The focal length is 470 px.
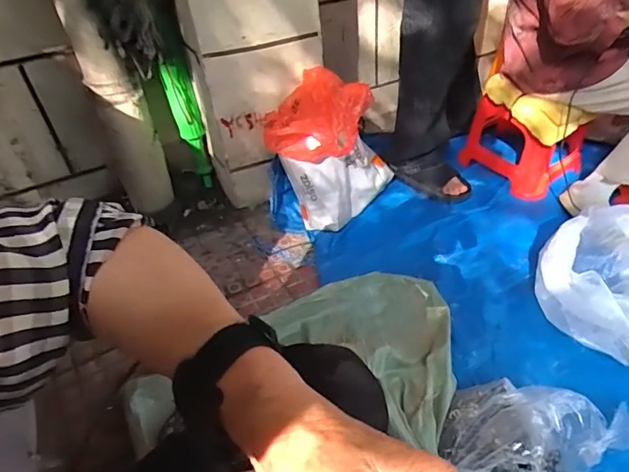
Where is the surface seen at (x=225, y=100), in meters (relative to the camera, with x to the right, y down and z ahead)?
(-0.212, -0.332, 1.185)

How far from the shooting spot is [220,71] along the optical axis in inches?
43.53

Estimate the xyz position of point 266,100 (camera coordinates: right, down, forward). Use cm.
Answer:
(-11.5, -33.6, 119.2)

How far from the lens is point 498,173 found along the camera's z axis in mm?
1325

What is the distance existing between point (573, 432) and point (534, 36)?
894 mm

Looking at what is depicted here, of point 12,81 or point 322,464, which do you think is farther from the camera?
point 12,81

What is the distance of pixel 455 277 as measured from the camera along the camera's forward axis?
3.590 ft

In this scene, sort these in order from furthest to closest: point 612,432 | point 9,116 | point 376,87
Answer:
point 376,87 → point 9,116 → point 612,432

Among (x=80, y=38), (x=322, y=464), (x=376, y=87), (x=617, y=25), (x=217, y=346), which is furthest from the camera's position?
(x=376, y=87)

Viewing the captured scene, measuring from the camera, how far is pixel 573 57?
3.443 feet

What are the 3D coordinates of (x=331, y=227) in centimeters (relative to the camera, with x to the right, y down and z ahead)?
(4.7, -2.2, 118.6)

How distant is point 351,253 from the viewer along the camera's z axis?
1160 millimetres

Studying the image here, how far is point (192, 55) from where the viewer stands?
41.97 inches

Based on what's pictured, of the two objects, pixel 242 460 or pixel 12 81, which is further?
pixel 12 81

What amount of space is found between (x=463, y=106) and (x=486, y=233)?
0.397 m

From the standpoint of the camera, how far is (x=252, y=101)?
46.90 inches

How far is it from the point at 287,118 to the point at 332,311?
0.448 metres

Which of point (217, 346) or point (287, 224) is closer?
point (217, 346)

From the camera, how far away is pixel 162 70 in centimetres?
111.0

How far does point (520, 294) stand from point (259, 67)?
0.802 meters

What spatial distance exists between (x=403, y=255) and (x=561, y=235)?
36.5cm

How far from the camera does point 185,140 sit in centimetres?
128.5

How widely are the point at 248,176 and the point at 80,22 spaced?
1.558 feet
